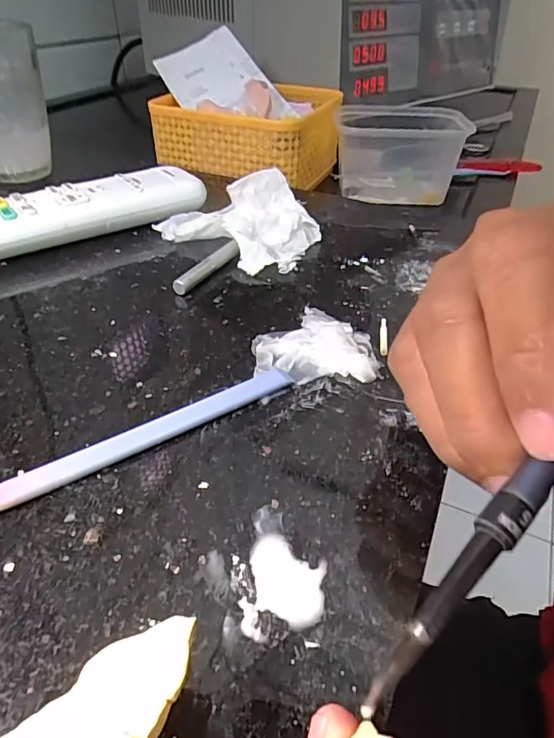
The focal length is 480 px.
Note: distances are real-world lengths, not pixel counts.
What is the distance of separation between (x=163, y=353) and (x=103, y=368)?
0.025 metres

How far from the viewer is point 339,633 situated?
0.121m

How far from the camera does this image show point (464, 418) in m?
0.113

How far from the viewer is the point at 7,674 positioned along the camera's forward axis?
0.112 m

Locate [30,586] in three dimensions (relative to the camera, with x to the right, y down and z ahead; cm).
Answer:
(-6.5, 5.8, 12.8)

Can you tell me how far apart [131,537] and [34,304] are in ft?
0.467

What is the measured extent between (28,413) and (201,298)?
97mm

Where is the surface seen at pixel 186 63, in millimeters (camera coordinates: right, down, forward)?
(-78, -264, 418)

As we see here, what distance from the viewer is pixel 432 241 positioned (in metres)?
0.295

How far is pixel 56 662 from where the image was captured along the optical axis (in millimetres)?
114

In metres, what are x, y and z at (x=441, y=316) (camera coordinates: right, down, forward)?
(0.039, -0.013, 0.116)

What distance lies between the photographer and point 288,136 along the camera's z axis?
354 mm

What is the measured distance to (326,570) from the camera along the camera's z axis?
0.133 m

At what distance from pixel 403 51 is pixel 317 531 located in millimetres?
581

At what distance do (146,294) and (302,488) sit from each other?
5.44 inches

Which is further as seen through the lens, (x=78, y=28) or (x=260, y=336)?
(x=78, y=28)

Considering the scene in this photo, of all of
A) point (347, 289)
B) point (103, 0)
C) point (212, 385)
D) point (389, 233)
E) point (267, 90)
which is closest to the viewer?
point (212, 385)

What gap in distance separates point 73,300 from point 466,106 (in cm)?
64.4

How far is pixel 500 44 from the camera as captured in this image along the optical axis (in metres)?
0.630

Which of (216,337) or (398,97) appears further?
(398,97)

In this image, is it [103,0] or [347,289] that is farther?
[103,0]

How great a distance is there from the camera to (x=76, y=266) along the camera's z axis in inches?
10.41

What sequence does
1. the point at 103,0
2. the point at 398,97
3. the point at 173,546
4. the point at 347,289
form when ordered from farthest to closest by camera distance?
the point at 103,0 > the point at 398,97 > the point at 347,289 > the point at 173,546
